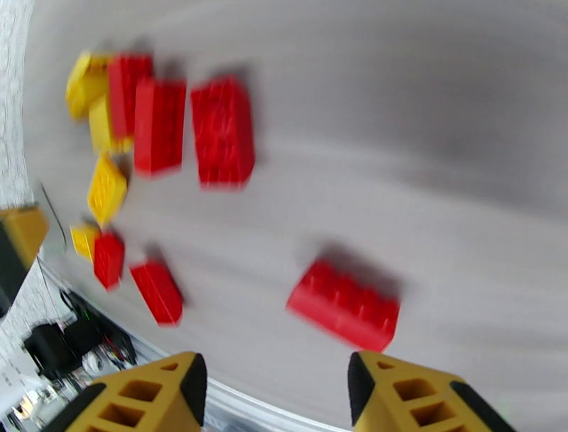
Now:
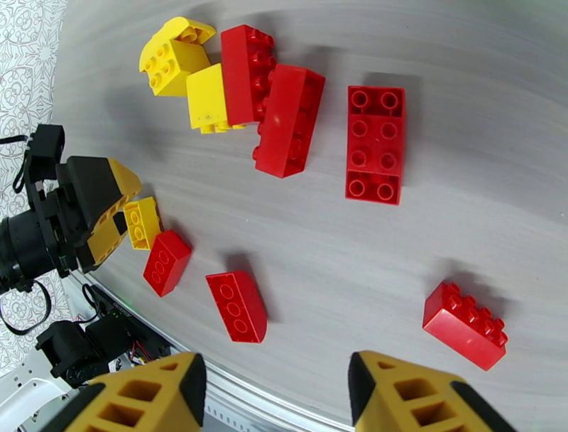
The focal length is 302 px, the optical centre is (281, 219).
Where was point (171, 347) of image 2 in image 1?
[131, 339]
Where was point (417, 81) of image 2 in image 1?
[256, 67]
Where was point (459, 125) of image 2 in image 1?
[299, 99]
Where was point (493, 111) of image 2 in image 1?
[335, 76]
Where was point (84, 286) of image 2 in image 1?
[61, 291]
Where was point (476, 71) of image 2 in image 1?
[313, 40]
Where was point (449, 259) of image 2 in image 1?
[315, 236]
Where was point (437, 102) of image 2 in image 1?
[275, 82]
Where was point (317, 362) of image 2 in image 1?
[232, 343]
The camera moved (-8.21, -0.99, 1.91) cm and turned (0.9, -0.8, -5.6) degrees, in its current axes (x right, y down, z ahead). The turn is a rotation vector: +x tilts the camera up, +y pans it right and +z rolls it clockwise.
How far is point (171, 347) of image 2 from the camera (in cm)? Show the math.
Match in image 1: (131, 339)
Lens distortion: too large to triangulate
Depth by eye ≈ 34.4 cm
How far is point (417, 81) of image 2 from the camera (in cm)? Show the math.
Match in image 1: (256, 67)
Lens distortion: too large to triangulate
Depth by eye ≈ 14.4 cm
